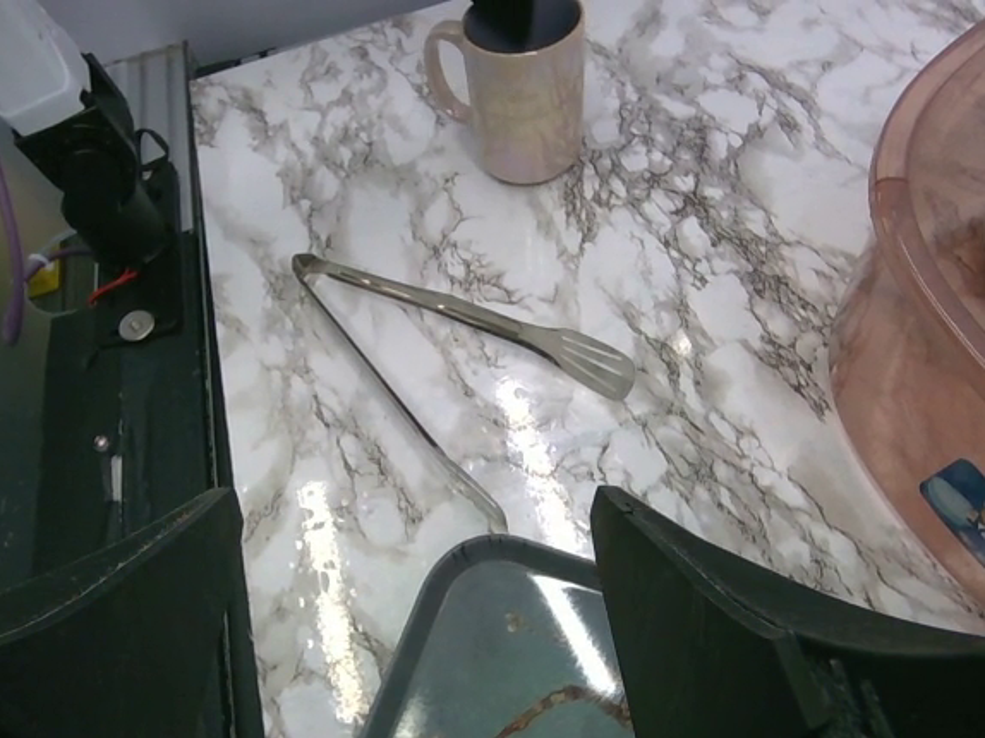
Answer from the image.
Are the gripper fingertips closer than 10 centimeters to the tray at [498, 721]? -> no
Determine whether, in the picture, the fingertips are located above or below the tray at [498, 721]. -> The fingertips appear above the tray at [498, 721] in the picture.
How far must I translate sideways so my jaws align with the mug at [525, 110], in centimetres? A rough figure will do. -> Looks like 7 centimeters right.
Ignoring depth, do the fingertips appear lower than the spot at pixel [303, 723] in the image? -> No.
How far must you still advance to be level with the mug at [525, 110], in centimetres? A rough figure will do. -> 40 centimeters in the pointing direction.
